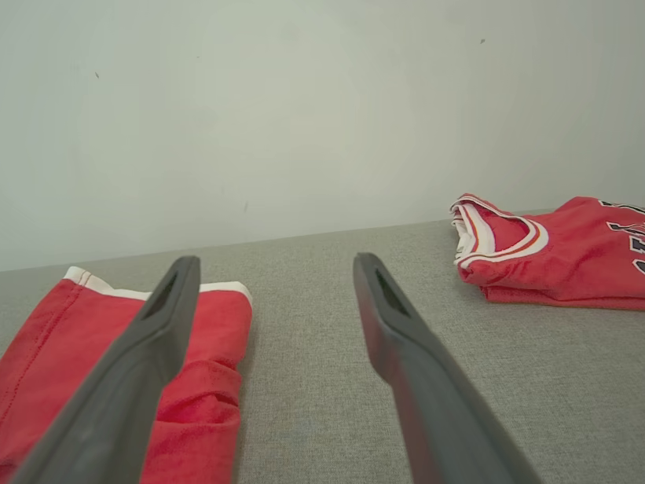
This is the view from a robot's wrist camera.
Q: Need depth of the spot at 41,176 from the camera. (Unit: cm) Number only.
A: 63.6
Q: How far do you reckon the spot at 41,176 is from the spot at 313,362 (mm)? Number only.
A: 637
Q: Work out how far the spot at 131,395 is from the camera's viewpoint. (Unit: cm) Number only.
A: 6.4
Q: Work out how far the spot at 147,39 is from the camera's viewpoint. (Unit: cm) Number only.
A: 56.5
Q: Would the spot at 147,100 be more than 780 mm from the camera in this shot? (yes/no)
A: No
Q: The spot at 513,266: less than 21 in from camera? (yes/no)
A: Yes
